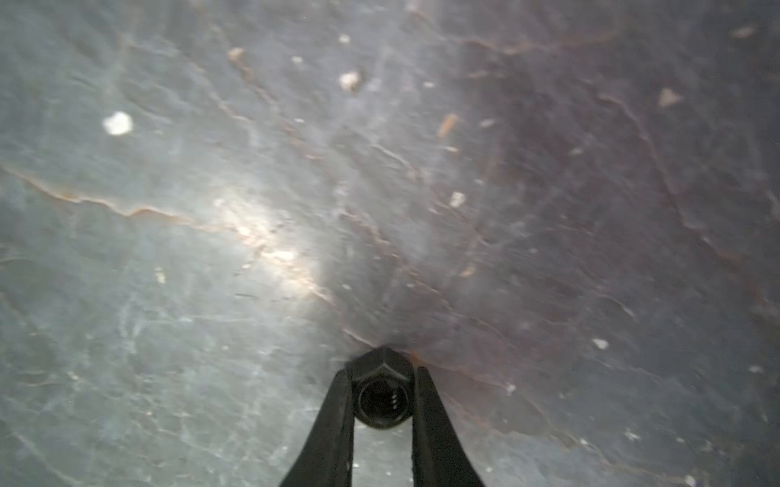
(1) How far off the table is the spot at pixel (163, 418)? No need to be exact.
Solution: 0 cm
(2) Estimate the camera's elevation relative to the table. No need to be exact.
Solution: 9 cm
